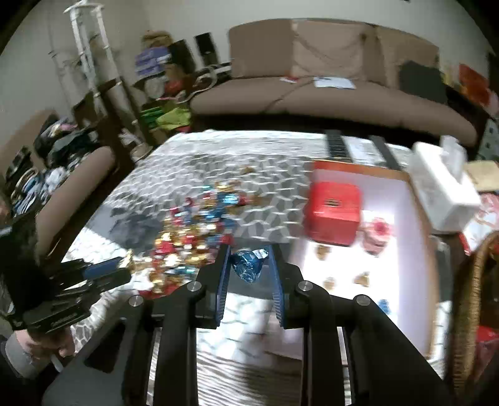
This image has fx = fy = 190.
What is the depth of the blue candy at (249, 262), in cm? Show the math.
Physical size ≈ 2.2 cm
Edges: (248, 249), (253, 283)
Apparent size = sqrt((253 - 248)^2 + (283 - 249)^2) = 34 px
Depth = focal length * physical size / apparent size = 190 * 2.2 / 34 = 12.3 cm
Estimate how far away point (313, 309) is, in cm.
6.4
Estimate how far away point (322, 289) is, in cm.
7.4
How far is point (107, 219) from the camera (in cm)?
41.3
